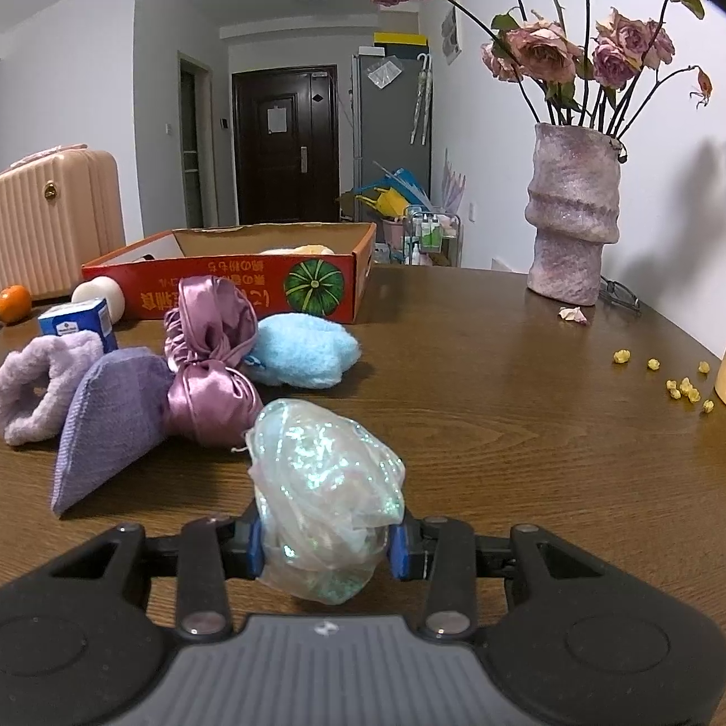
For the purple knit pouch @ (114, 422) to reach the location of the flower vase @ (573, 190), what distances along the camera's left/right, up/down and forward/back are needed?
0.409 meters right, then 0.273 meters up, then 0.213 meters forward
The flower vase stays where it is. Does the satin pink scrunchie need to be moved left or right to reach it?
Right
Compared with 0.04 meters, is the plush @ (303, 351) wider?
Yes
To get to the purple knit pouch, must the plush move right or left in the picture?
Left
depth check: moving the satin pink scrunchie to the flower vase, does it go closer to the camera or farther from it?
Farther
With the camera as the reference point, is the purple knit pouch farther or closer than the plush?
Closer
From what you can see on screen, is the flower vase up or down from the satin pink scrunchie?
Up
